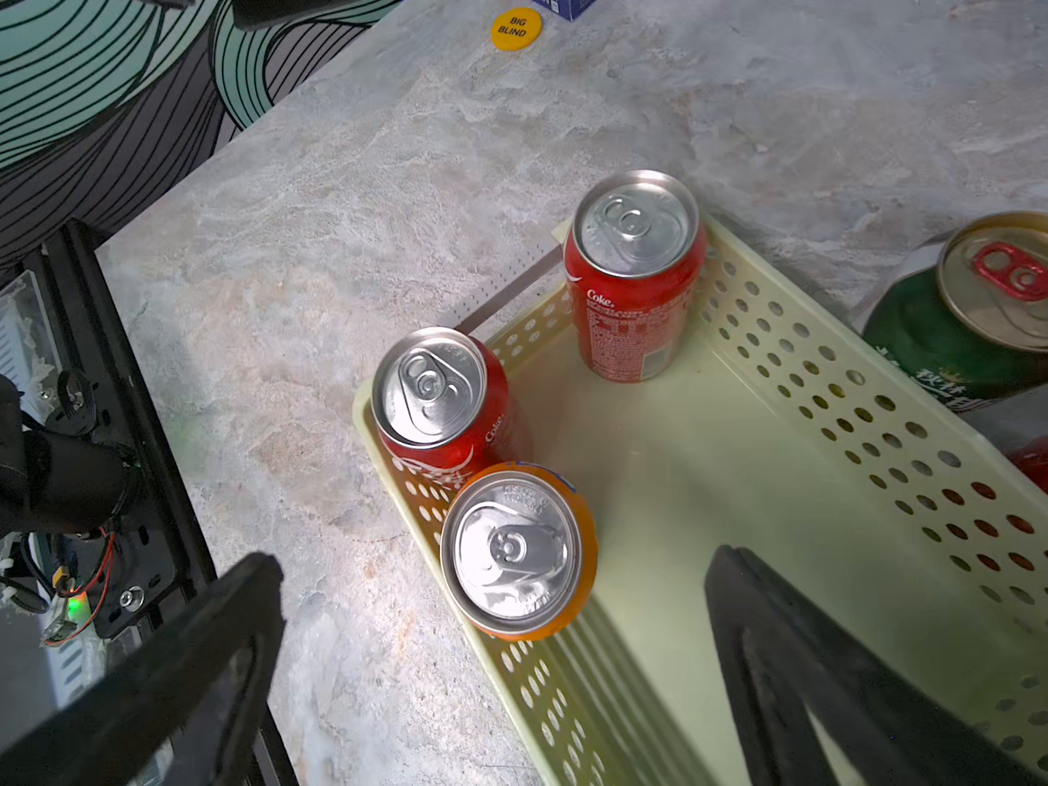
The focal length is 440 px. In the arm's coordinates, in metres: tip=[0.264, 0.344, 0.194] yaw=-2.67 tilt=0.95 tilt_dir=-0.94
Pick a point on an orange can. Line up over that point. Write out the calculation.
Orange can: pixel (520, 530)
Spot straight below the gripper: (543, 640)
Gap right in the image ≈ -0.006 m
Gap up in the image ≈ 0.034 m
Image right, in the arm's axes = (cos(yaw), sin(yaw)) = (cos(-2.67), sin(-2.67)) = (-0.891, -0.454)
Image up, in the arm's axes = (-sin(yaw), cos(yaw)) = (0.454, -0.891)
Move = gap right * image right + gap up * image up = -0.006 * (-0.891, -0.454) + 0.034 * (0.454, -0.891) = (0.021, -0.028) m
Target = tip + move = (0.264, 0.344) + (0.021, -0.028) = (0.285, 0.316) m
Length of the move = sqrt(0.021^2 + (-0.028)^2) = 0.035 m
Lined up to begin with (within 0.02 m)? 0.035 >= 0.02, so no
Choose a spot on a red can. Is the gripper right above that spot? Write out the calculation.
Red can: pixel (638, 233)
Spot straight below the gripper: (543, 640)
Gap right in the image ≈ 0.053 m
Gap up in the image ≈ 0.157 m
Image right, in the arm's axes = (cos(yaw), sin(yaw)) = (cos(-2.67), sin(-2.67)) = (-0.891, -0.454)
Image up, in the arm's axes = (-sin(yaw), cos(yaw)) = (0.454, -0.891)
Move = gap right * image right + gap up * image up = 0.053 * (-0.891, -0.454) + 0.157 * (0.454, -0.891) = (0.024, -0.164) m
Target = tip + move = (0.264, 0.344) + (0.024, -0.164) = (0.288, 0.180) m
Length of the move = sqrt(0.024^2 + (-0.164)^2) = 0.166 m
Lined up (within 0.02 m)? 0.166 >= 0.02, so no
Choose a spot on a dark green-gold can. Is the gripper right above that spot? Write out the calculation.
Dark green-gold can: pixel (996, 320)
Spot straight below the gripper: (543, 640)
Gap right in the image ≈ 0.172 m
Gap up in the image ≈ 0.099 m
Image right, in the arm's axes = (cos(yaw), sin(yaw)) = (cos(-2.67), sin(-2.67)) = (-0.891, -0.454)
Image up, in the arm's axes = (-sin(yaw), cos(yaw)) = (0.454, -0.891)
Move = gap right * image right + gap up * image up = 0.172 * (-0.891, -0.454) + 0.099 * (0.454, -0.891) = (-0.108, -0.166) m
Target = tip + move = (0.264, 0.344) + (-0.108, -0.166) = (0.156, 0.178) m
Length of the move = sqrt((-0.108)^2 + (-0.166)^2) = 0.198 m
Lined up (within 0.02 m)? 0.198 >= 0.02, so no
